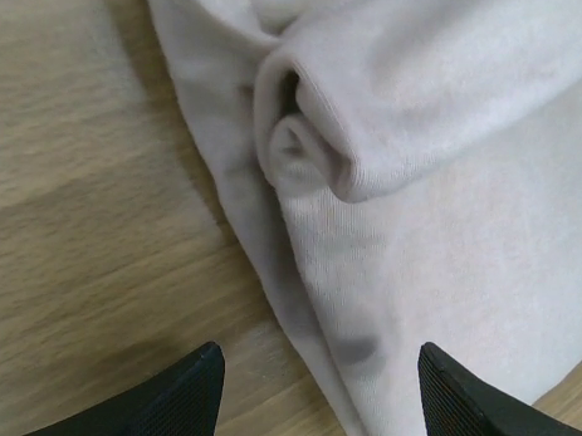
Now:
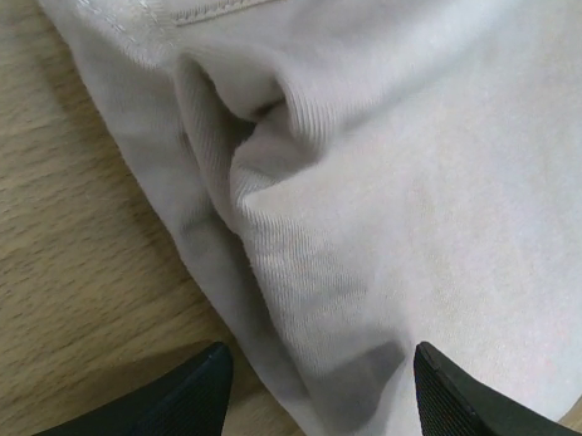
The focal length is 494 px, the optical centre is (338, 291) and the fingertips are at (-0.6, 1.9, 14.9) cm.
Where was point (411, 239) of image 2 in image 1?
[431, 205]
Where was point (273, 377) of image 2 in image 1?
[290, 321]
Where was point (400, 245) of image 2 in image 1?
[420, 209]
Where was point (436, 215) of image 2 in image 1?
[457, 185]
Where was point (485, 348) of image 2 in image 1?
[488, 314]
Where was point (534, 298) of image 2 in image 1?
[537, 272]
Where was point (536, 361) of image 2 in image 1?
[533, 332]
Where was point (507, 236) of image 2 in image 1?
[519, 212]
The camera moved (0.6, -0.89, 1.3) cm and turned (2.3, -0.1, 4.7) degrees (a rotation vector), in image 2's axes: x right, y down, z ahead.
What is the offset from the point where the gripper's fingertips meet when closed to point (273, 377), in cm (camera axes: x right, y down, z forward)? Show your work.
Match in image 1: (290, 321)
Lens distortion: small
Without the rotation = (290, 321) rotated by (-2.3, 0.1, -4.7) degrees = (294, 345)
Shift in y = 345 − 377 = -32 px
Pixels from centre = 345 − 291 = 54 px
Depth = (focal length × move down − pixels from centre × move ahead) / shift = (494 × (-0.89) − 54 × 1.3) / (-32) = (-439.66 − 70.2) / (-32) = -509.86 / (-32) = 15.9 cm
Right of the camera = (x − centre x) × depth / focal length = (273 − 338) × 15.9 / 494 = -2.1 cm
Down from the camera = (y − centre y) × depth / focal length = (377 − 291) × 15.9 / 494 = 2.8 cm
Offset = (right, down, depth) − fingertips = (-2.1, 2.8, 15.9) − (-0.6, 1.9, 14.9) = (-1.5, 0.9, 1.0) cm
Would the fingertips close on that exact spot? maybe
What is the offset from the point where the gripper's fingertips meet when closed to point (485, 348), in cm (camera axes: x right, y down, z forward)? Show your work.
Match in image 1: (488, 314)
Lens distortion: small
Without the rotation = (488, 314) rotated by (-2.3, 0.1, -4.7) degrees = (491, 321)
Shift in y = 321 − 348 = -27 px
Pixels from centre = 321 − 291 = 30 px
Depth = (focal length × move down − pixels from centre × move ahead) / shift = (494 × (-0.89) − 30 × 1.3) / (-27) = (-439.66 − 39) / (-27) = -478.66 / (-27) = 17.7 cm
Right of the camera = (x − centre x) × depth / focal length = (485 − 338) × 17.7 / 494 = 5.3 cm
Down from the camera = (y − centre y) × depth / focal length = (348 − 291) × 17.7 / 494 = 2.0 cm
Offset = (right, down, depth) − fingertips = (5.3, 2.0, 17.7) − (-0.6, 1.9, 14.9) = (5.9, 0.1, 2.8) cm
Would the fingertips close on that exact spot? no
